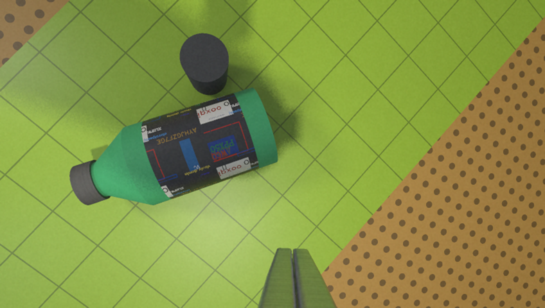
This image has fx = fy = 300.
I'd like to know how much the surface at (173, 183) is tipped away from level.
36 degrees

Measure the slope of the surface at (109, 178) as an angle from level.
33 degrees

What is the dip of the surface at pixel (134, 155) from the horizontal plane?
16 degrees

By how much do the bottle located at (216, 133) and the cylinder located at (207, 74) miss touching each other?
0.3 in

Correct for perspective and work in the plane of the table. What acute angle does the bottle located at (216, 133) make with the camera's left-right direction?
18 degrees

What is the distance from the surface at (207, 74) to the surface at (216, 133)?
1.5 in

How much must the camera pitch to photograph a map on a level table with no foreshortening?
10 degrees

